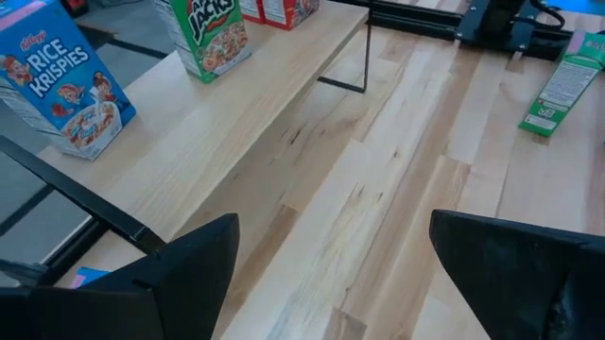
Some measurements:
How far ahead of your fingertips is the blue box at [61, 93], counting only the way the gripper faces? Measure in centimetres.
Approximately 16.3 cm
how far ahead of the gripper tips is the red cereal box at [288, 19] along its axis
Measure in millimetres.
Approximately 333 mm
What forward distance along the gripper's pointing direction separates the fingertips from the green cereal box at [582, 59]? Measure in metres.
Approximately 0.290 m
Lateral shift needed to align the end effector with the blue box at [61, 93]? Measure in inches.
Left by 8.4 in
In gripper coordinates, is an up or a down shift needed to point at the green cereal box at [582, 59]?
Up
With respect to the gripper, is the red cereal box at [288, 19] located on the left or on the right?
Left
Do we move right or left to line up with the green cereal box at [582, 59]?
Right
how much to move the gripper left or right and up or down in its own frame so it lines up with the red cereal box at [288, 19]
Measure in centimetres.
Left by 3.3 cm; up by 10.8 cm
